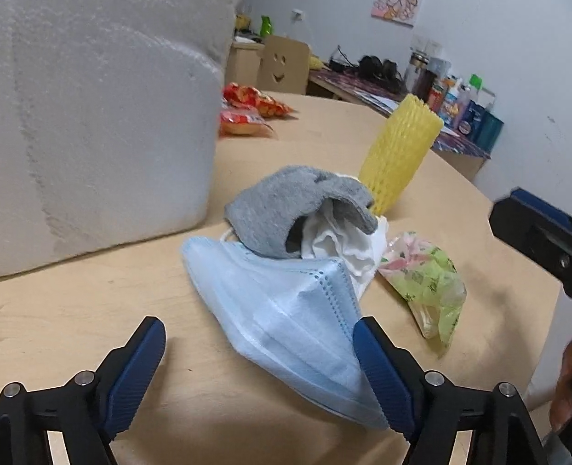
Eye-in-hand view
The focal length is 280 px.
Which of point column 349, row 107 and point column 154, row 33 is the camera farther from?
point column 349, row 107

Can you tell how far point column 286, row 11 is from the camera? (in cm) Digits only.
171.7

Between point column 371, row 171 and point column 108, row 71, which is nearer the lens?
point column 108, row 71

